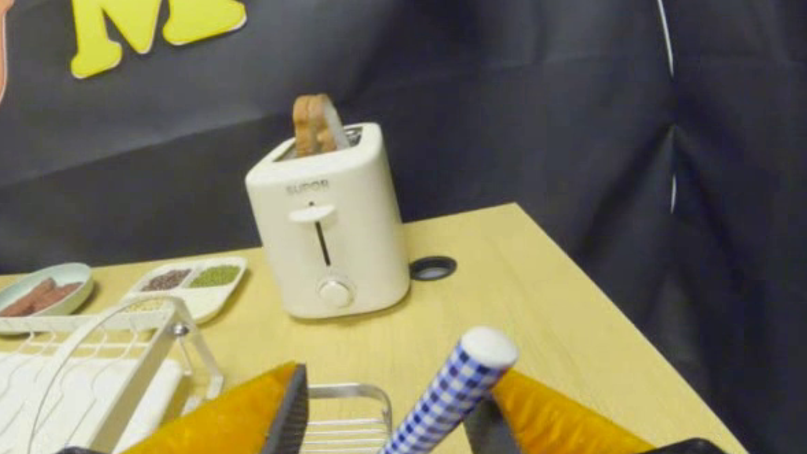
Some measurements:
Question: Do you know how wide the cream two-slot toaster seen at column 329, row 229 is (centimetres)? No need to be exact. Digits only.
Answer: 12

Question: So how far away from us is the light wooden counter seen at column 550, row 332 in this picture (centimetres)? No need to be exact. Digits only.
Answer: 31

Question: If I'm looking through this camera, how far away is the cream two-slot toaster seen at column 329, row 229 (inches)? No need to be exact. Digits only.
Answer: 14

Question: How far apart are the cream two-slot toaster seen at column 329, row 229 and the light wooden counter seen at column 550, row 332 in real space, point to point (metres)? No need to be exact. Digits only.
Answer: 0.20

